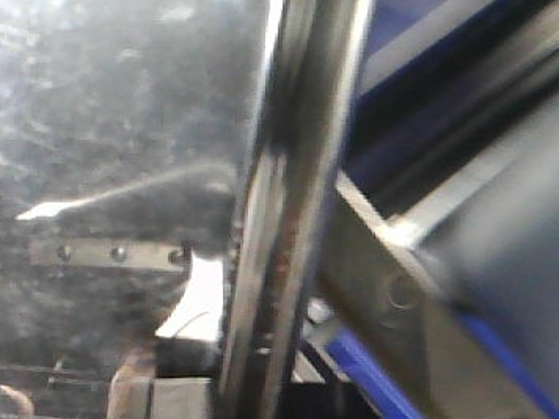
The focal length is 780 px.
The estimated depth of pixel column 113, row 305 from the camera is 0.107 m.
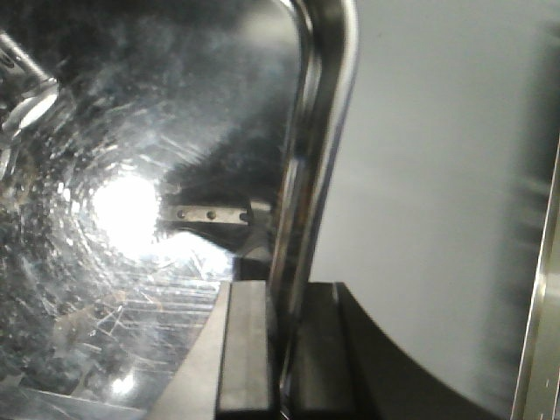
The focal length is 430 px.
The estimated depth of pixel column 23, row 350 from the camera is 0.164 m.
